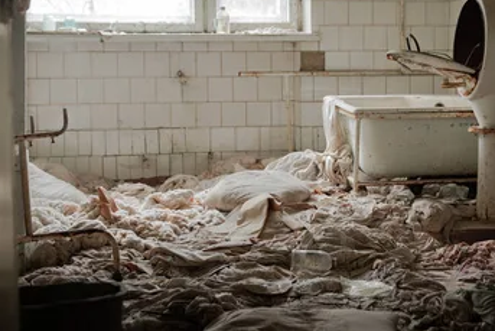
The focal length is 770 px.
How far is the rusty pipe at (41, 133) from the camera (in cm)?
301.6
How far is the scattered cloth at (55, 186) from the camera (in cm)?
471.9
